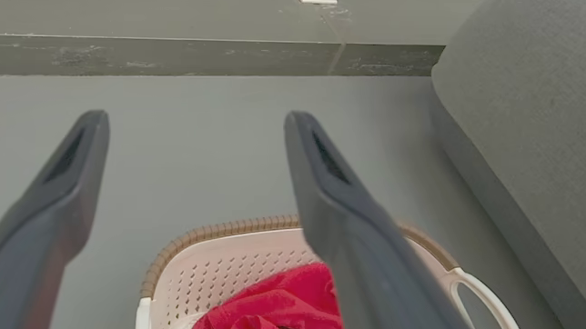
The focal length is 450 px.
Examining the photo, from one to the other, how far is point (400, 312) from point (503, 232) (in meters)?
0.605

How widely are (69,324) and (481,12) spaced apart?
0.599m

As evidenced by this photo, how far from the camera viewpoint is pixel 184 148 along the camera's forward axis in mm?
597

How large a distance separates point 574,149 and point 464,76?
159mm

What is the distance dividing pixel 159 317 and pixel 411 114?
0.561 m

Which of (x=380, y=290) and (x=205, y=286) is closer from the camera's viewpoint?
(x=380, y=290)

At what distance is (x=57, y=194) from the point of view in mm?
79

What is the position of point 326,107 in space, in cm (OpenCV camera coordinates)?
(5.1, -9.2, 74.0)

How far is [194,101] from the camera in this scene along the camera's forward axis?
25.81 inches

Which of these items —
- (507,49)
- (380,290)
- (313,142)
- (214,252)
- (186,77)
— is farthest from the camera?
(186,77)

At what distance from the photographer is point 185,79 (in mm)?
680

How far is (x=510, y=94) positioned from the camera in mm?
566

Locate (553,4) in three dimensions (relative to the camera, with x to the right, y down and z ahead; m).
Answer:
(0.275, -0.172, 0.527)

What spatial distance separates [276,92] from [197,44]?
0.503 feet

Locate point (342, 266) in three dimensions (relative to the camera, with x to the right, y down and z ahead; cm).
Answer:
(0.8, 1.7, 8.4)

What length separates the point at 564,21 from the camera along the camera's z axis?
0.515 meters

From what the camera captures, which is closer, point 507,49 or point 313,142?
point 313,142

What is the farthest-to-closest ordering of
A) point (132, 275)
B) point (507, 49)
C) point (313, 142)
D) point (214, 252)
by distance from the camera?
point (507, 49) > point (132, 275) > point (214, 252) > point (313, 142)

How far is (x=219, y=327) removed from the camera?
0.426 metres

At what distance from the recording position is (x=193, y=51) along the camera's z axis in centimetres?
65.1

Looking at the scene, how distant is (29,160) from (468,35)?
577 millimetres

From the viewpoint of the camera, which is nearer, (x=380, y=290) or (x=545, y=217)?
(x=380, y=290)

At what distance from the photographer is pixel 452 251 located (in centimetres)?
63.6
